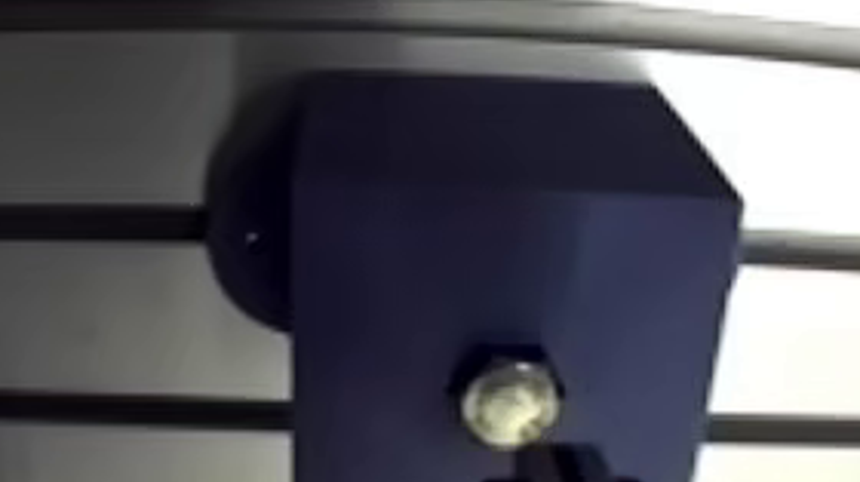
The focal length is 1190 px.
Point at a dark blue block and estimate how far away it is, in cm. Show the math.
Position in the image: (517, 207)
Edge pixels: (293, 313), (723, 313)
Size in the image = 723 - 293 = 430 px
Physical size: about 7.3 cm
Distance from the camera = focal length * physical size / size in the image = 1190 * 7.3 / 430 = 20.2 cm
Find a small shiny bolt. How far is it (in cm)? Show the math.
Position in the image: (511, 403)
Edge pixels: (462, 403), (560, 403)
Size in the image = 560 - 462 = 98 px
Physical size: about 1.7 cm
Distance from the camera = focal length * physical size / size in the image = 1190 * 1.7 / 98 = 20.6 cm
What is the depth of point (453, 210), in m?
0.19
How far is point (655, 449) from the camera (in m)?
0.21
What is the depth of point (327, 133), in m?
0.21
